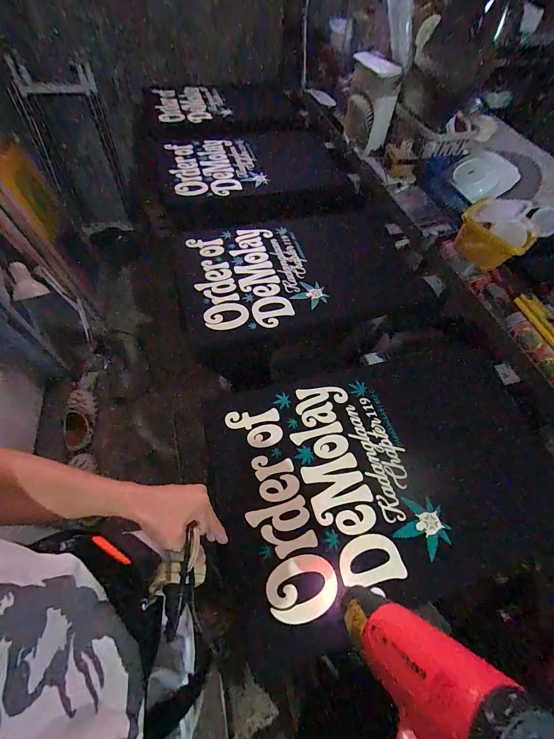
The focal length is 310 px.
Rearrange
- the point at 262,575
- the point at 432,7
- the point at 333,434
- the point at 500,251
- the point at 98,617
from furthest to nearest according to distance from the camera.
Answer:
the point at 432,7, the point at 500,251, the point at 333,434, the point at 262,575, the point at 98,617

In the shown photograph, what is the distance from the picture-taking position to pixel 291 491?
1.713ft

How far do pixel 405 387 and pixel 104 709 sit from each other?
750 mm

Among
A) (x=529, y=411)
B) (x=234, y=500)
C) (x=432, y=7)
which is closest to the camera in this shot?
(x=234, y=500)

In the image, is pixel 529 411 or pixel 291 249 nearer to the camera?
pixel 529 411

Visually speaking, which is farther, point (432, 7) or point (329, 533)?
point (432, 7)

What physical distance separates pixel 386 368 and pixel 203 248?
1.965ft

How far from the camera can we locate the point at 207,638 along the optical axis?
0.418 m

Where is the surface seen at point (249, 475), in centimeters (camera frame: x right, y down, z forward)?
(-4.8, 18.4, 53.5)

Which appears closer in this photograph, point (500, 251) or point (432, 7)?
point (500, 251)

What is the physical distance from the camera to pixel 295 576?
1.509 feet

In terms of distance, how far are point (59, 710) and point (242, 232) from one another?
93.8 centimetres

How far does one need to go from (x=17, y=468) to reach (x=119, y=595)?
0.198 meters

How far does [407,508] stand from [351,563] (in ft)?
0.434

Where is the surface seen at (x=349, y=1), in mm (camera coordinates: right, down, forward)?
(294, -1490, 1244)

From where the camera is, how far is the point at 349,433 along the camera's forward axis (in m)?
0.581

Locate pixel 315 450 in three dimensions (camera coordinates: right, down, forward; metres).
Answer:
(0.070, 0.148, 0.560)

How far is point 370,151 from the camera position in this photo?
49.05 inches

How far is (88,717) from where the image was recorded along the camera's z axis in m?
0.272

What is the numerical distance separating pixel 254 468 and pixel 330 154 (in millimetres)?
1317

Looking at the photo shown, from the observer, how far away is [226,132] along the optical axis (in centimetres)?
138.1

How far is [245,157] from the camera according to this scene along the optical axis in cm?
116.0

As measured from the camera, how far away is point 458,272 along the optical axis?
822mm
